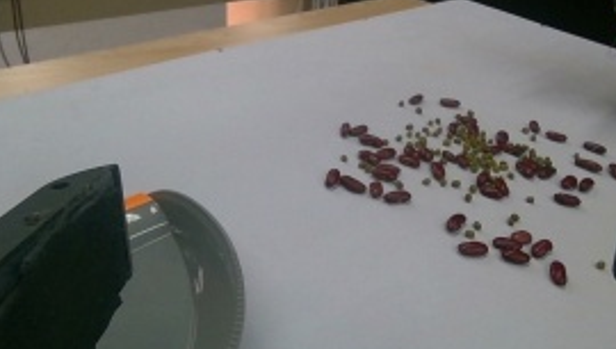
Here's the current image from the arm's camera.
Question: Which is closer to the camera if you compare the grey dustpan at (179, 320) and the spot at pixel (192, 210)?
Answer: The grey dustpan at (179, 320)

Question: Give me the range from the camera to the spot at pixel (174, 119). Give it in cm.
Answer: 34.7 centimetres

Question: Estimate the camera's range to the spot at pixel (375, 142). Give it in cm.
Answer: 33.6 centimetres

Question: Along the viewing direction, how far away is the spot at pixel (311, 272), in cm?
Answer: 23.6 centimetres

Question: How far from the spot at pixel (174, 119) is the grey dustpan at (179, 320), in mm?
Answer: 180 millimetres

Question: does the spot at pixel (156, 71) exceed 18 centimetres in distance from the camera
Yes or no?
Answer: Yes

